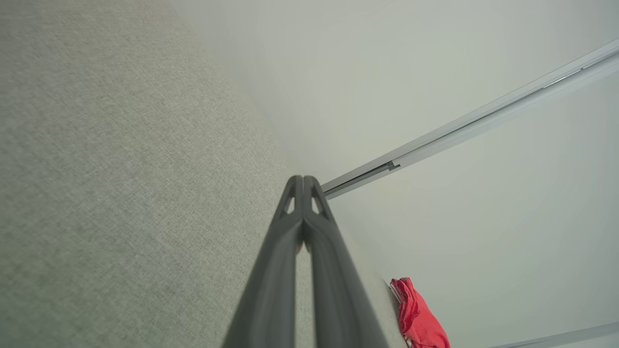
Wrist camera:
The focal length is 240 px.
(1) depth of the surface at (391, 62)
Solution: About 60.8 centimeters.
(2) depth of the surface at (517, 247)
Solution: About 78.3 centimeters.
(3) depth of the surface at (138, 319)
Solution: About 14.0 centimeters.
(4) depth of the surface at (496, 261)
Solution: About 82.3 centimeters.
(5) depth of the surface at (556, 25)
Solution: About 51.4 centimeters.
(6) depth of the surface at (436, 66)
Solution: About 59.5 centimeters.
